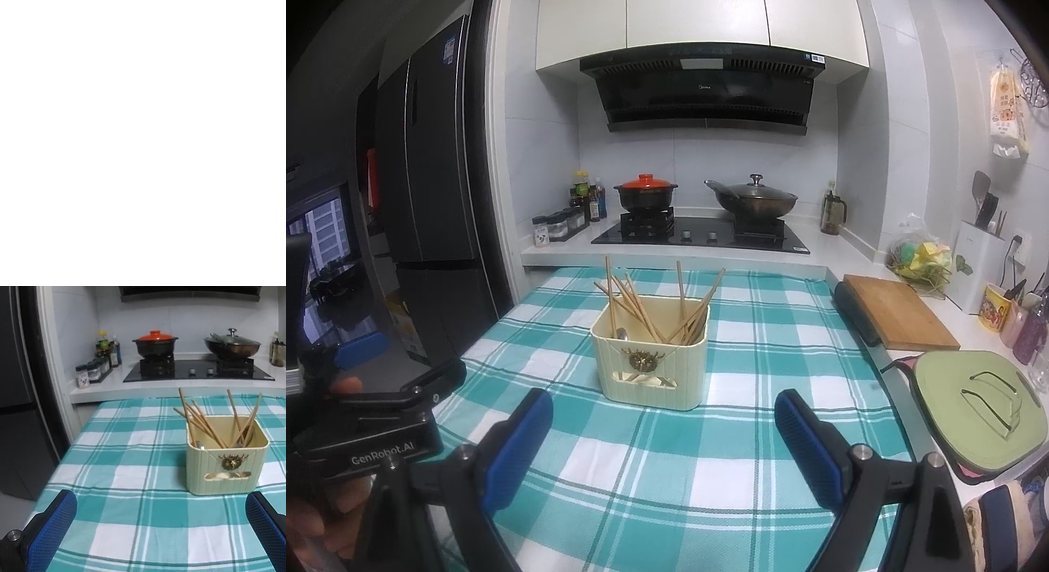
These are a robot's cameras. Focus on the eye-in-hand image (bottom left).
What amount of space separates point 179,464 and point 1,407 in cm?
103.2

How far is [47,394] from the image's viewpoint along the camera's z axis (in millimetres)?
839

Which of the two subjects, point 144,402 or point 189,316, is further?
point 189,316

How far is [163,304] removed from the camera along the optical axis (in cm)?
112.9

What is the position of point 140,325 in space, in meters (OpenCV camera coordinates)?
(-0.023, -0.693, 1.221)

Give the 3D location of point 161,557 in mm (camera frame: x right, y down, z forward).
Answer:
(27, 218, 290)

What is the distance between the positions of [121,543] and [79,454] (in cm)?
32.3

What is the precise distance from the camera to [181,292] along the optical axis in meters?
1.03

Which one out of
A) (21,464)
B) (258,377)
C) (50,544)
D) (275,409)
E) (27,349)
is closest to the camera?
(50,544)

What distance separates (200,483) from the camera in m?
0.38

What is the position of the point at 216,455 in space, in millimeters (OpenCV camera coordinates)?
(128, 45, 336)

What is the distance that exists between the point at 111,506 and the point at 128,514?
0.144ft

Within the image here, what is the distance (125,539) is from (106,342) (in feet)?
3.78

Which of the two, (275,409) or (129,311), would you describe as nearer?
(275,409)

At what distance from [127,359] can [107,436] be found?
2.870 feet

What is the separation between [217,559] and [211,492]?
0.487 feet

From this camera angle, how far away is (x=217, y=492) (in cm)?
38.6

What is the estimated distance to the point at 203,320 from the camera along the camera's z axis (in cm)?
114.2

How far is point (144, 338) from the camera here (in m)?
0.99

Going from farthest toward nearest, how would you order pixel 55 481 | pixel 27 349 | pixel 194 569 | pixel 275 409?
1. pixel 27 349
2. pixel 275 409
3. pixel 55 481
4. pixel 194 569

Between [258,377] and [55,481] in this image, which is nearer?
[55,481]

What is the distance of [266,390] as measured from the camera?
0.76m

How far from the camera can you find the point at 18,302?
62.4 centimetres
